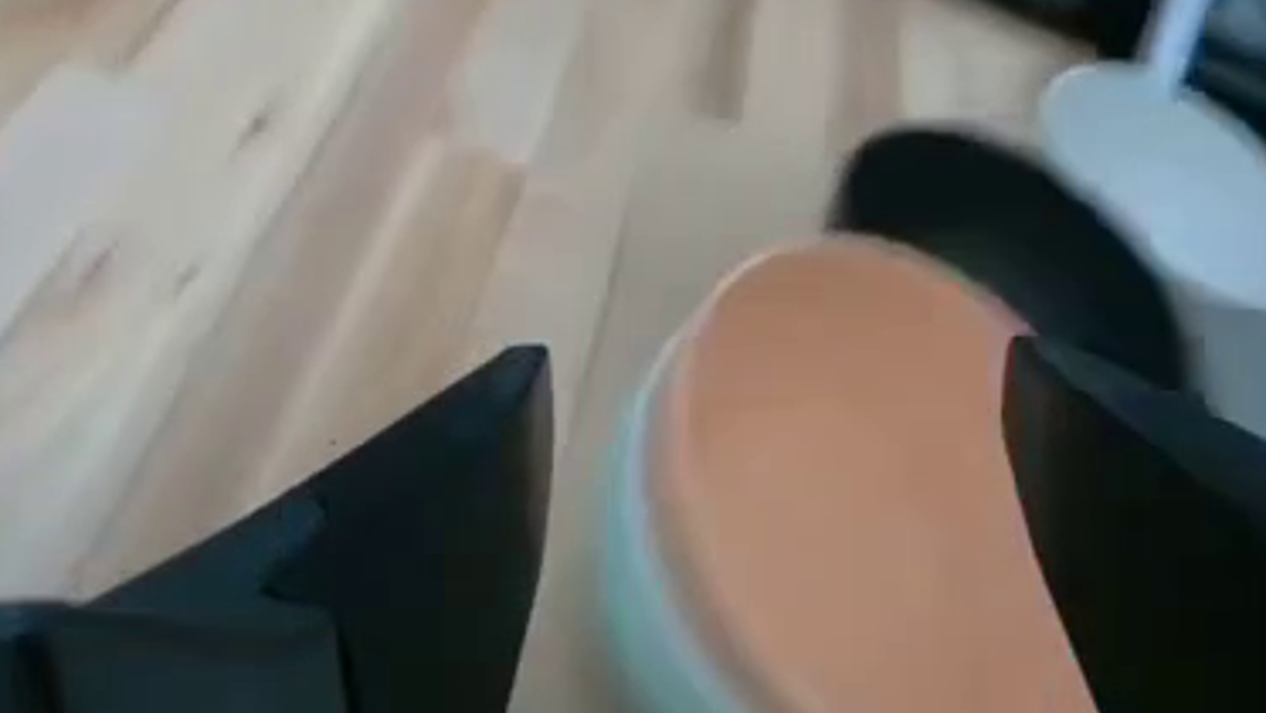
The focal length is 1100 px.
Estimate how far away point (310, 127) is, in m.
0.430
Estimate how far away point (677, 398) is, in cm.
26.2
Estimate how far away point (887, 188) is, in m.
0.439
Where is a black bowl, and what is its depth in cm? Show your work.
Location: (945, 191)
Opposite edges: (856, 156), (1176, 319)
Span in the image = sqrt((1176 - 856)^2 + (319 - 156)^2) = 359 px
Real span: about 14.1 cm
Depth = focal length * real span / span in the image = 1100 * 14.1 / 359 = 43.2 cm
